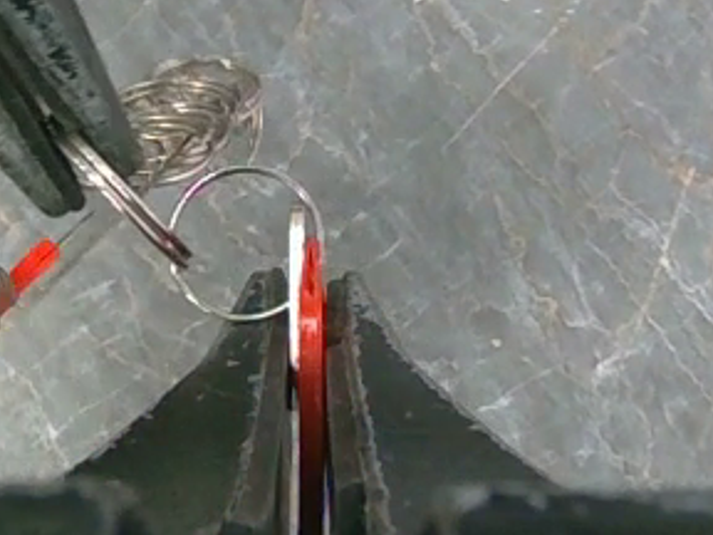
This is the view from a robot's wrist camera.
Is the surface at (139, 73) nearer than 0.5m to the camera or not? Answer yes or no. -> yes
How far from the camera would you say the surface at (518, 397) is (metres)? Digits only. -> 0.365
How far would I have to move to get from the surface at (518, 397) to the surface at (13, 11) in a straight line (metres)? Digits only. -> 0.285
